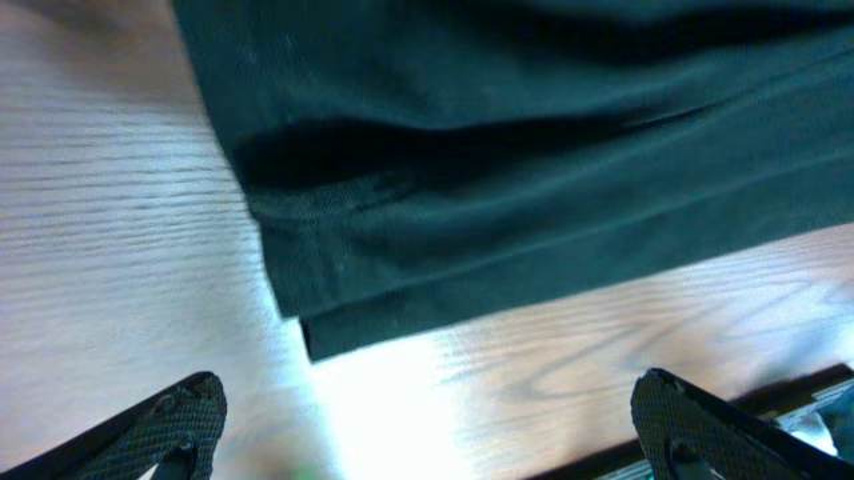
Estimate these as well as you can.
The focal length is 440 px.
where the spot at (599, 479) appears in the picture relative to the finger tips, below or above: below
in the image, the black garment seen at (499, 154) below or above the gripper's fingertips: above
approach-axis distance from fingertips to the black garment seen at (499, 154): 8 centimetres
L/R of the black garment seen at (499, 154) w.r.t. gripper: right
